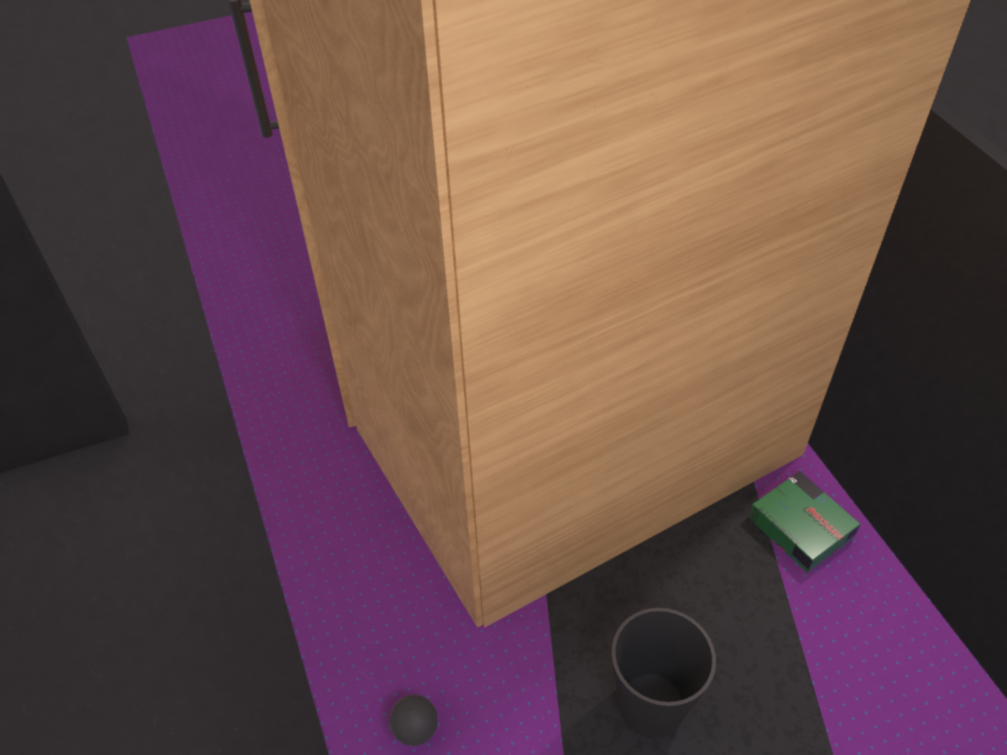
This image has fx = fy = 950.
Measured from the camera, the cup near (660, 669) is 0.87 metres away.
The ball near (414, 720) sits 0.82 metres from the camera.
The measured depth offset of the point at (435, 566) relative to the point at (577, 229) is 0.36 metres.
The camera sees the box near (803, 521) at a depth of 0.96 metres.
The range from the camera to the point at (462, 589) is 0.90 metres.
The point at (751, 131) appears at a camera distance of 0.62 metres.
